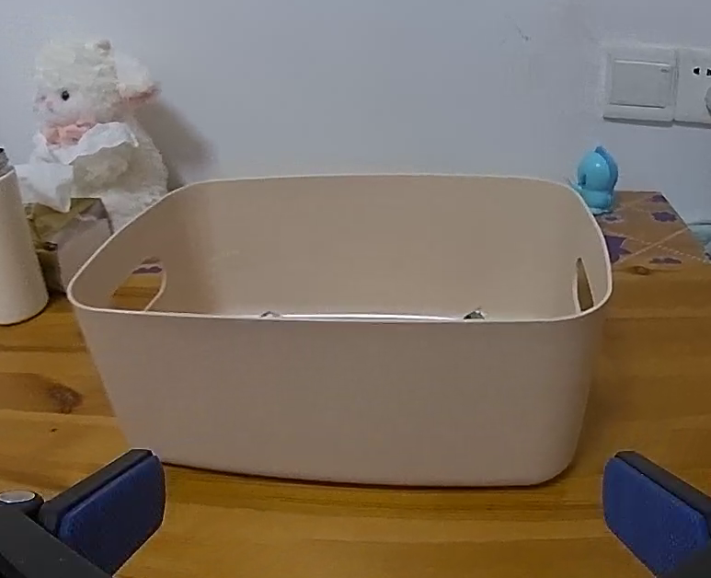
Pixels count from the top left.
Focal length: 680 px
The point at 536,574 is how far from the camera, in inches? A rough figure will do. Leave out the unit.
13
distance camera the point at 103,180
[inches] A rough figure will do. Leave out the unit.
27
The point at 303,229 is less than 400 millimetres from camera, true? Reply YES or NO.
NO
